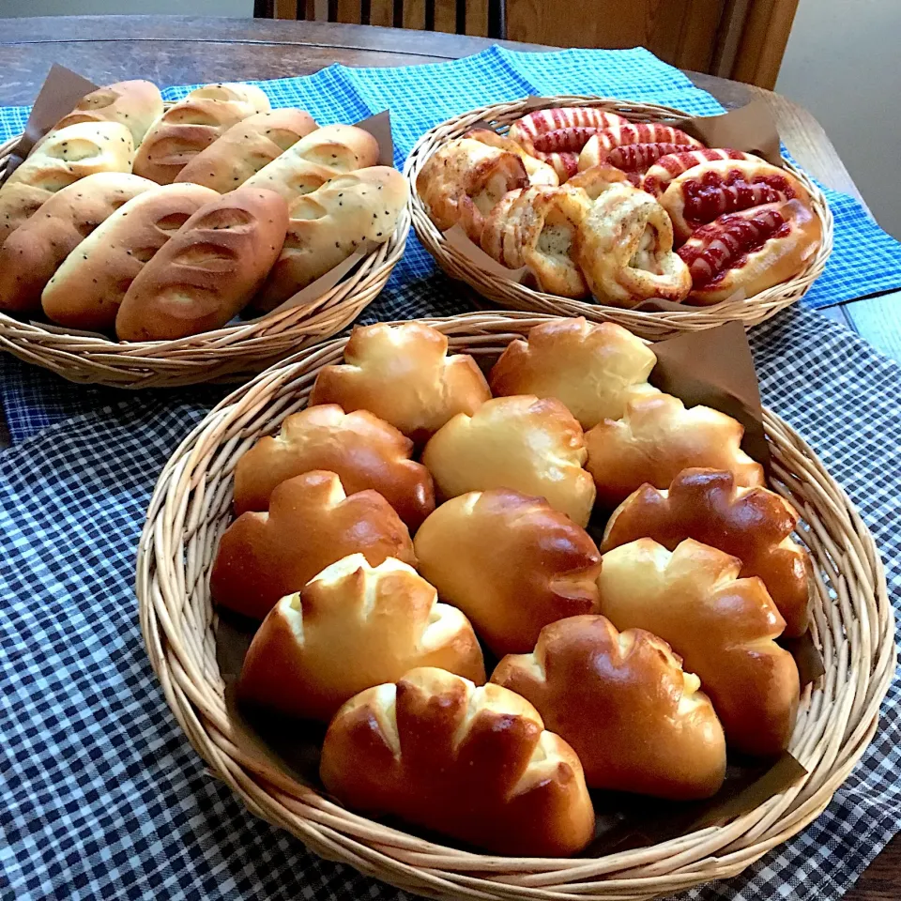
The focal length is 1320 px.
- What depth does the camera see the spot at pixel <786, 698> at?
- 25.5in.
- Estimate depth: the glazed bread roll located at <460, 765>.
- 23.6in.
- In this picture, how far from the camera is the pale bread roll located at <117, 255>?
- 34.1in.
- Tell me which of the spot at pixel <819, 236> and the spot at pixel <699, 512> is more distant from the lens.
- The spot at pixel <819, 236>.
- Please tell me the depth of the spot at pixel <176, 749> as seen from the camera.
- 27.0in.
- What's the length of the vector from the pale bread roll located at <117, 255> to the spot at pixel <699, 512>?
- 16.6in.
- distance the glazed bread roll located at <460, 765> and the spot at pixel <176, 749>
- 6.7in.
